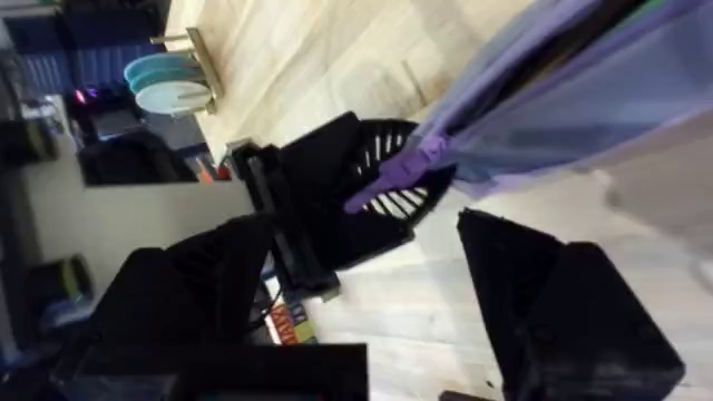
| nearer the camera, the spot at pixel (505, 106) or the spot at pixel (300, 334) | The spot at pixel (505, 106). |
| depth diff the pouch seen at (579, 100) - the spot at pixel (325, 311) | -483 millimeters. |
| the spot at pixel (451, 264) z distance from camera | 389 millimeters. |
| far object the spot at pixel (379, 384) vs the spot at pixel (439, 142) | The spot at pixel (379, 384). |
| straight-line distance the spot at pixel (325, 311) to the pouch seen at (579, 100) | 553 millimeters. |
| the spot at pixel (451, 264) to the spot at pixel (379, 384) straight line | 296 millimeters. |
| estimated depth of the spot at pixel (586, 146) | 214 millimeters. |
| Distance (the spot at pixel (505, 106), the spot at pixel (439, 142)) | 41 millimeters. |
